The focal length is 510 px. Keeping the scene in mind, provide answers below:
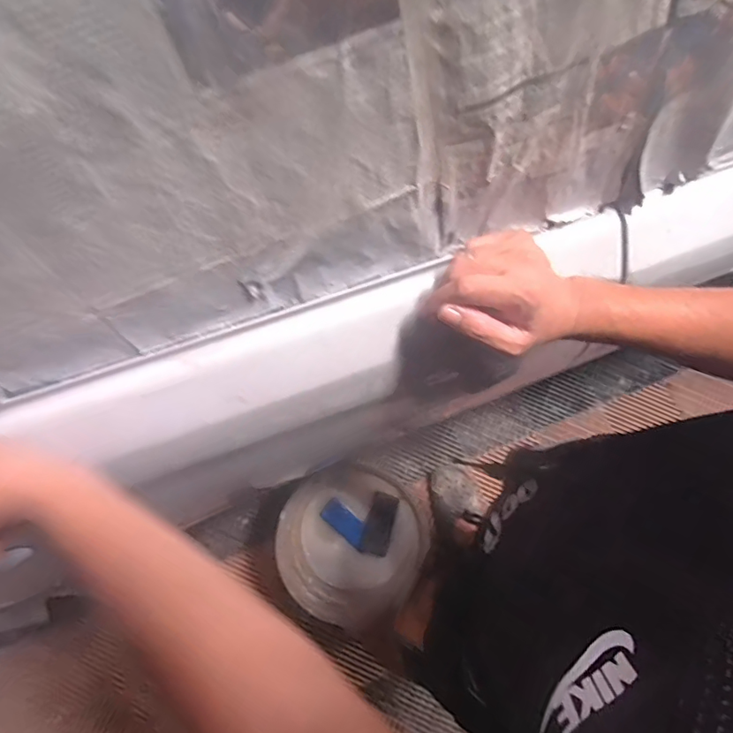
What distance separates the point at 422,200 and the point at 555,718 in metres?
0.315

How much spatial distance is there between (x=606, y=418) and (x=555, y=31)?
1239mm

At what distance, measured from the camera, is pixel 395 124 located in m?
0.312

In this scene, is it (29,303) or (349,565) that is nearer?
(29,303)

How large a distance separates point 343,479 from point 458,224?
987 millimetres

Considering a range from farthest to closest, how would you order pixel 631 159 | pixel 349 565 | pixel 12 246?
pixel 349 565, pixel 631 159, pixel 12 246

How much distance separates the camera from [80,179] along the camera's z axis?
0.273 meters

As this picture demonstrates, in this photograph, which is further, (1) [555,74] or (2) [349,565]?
(2) [349,565]

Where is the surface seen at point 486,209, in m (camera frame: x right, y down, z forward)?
(0.094, -0.123, 0.398)

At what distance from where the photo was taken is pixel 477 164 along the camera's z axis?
13.93 inches

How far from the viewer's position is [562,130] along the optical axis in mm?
353

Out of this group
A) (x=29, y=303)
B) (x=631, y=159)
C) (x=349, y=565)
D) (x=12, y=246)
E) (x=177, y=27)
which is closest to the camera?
(x=177, y=27)

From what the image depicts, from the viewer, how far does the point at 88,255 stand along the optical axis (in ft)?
1.009

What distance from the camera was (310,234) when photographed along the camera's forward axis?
1.172ft

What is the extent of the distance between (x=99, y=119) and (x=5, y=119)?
40 millimetres

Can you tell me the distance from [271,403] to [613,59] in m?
0.346

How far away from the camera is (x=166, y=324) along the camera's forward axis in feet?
1.250

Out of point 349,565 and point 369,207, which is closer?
point 369,207

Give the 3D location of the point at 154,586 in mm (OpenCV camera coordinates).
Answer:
(-130, 135, 311)

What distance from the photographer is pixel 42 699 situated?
126.6cm

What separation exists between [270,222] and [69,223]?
117mm

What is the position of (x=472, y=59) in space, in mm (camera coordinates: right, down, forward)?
(60, -174, 289)

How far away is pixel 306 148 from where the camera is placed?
30.3cm
